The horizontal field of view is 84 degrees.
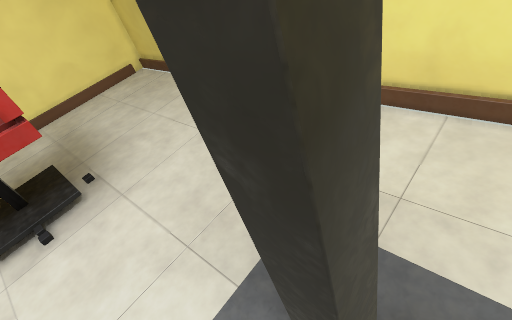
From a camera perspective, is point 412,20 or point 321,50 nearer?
point 321,50

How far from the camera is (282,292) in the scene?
1.745 feet

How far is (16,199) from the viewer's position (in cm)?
154.2

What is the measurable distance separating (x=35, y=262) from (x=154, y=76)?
6.473 ft

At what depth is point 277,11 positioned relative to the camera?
0.495 ft

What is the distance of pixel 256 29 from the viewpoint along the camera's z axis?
0.164 metres

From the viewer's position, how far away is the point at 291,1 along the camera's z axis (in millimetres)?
156

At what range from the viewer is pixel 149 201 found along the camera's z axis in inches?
56.45

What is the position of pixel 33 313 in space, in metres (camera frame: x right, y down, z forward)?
(-0.872, 0.601, 1.119)

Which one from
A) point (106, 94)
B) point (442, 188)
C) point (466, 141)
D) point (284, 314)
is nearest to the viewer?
point (284, 314)

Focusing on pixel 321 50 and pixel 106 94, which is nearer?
pixel 321 50

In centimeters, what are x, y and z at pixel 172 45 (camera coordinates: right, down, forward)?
(-6.8, -9.3, 23.2)

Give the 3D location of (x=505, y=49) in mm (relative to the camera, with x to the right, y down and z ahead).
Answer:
(936, -414, 1072)

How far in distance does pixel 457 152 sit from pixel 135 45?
299.8 centimetres

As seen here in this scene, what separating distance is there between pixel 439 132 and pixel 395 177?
13.26 inches

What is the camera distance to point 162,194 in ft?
4.748

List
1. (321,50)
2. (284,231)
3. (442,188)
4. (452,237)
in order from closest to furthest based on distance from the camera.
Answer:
(321,50), (284,231), (452,237), (442,188)

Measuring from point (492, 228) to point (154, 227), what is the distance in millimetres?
1268

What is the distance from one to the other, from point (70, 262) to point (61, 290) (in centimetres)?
13.1

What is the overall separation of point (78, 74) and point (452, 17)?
2922mm

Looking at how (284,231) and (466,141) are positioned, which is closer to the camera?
(284,231)

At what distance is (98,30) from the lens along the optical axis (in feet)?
8.921

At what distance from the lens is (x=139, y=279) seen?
110.6cm
